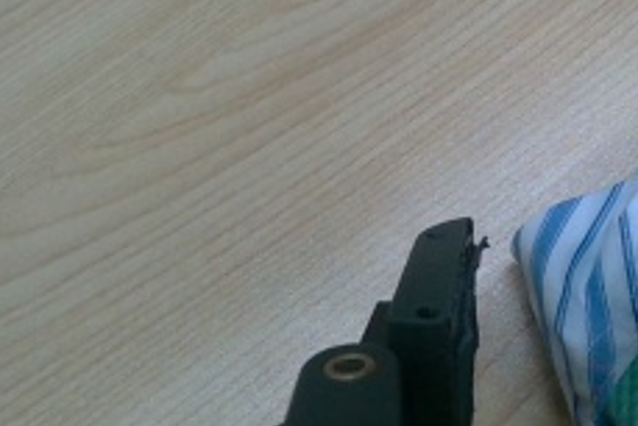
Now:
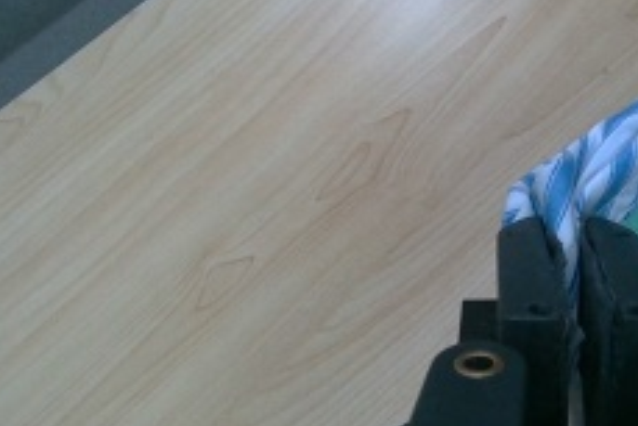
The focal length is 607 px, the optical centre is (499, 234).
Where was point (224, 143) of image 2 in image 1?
out of view
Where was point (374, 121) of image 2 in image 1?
out of view
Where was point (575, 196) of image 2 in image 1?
moved
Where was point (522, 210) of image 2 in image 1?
moved
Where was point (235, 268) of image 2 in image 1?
out of view
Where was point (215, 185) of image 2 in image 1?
out of view
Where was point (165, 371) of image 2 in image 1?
out of view
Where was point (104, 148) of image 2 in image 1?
out of view
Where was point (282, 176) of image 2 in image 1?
out of view
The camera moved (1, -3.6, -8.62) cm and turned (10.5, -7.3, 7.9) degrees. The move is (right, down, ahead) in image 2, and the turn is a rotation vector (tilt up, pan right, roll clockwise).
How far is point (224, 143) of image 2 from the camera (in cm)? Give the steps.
Match in image 1: out of view, so can't triangulate
Depth by eye ≈ 29.5 cm
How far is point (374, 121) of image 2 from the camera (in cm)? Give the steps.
Match in image 1: out of view, so can't triangulate
Depth by eye ≈ 29.0 cm
